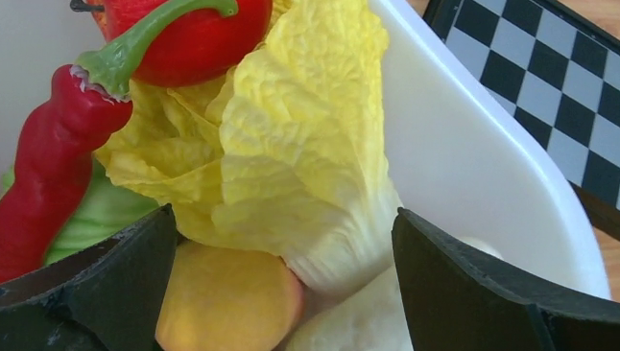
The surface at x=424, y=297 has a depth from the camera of 11.7 centimeters.
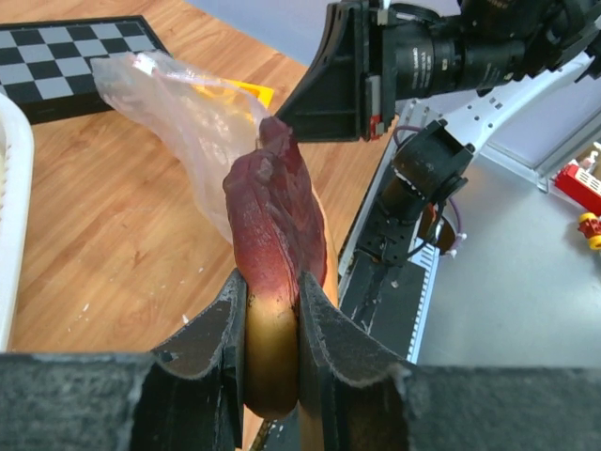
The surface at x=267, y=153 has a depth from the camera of 15.1 centimeters.
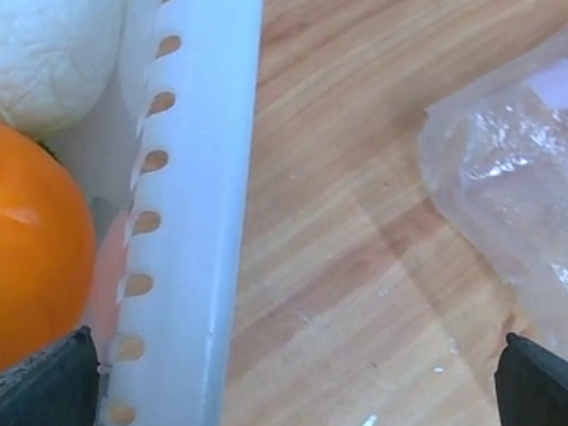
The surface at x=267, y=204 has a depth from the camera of 29.3 centimeters.
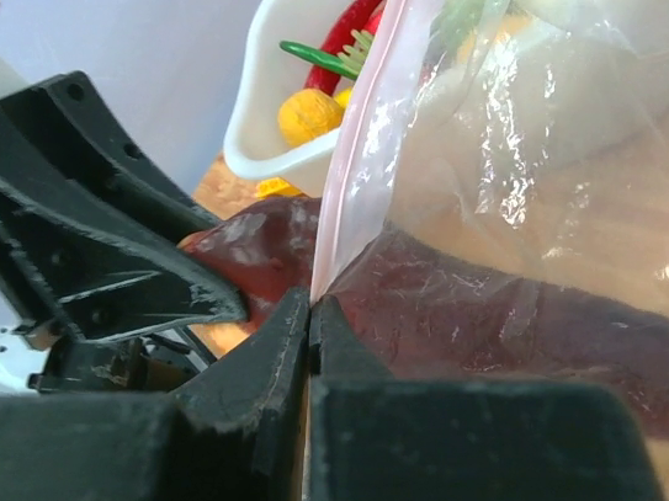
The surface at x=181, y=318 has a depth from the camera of 20.8 centimeters.
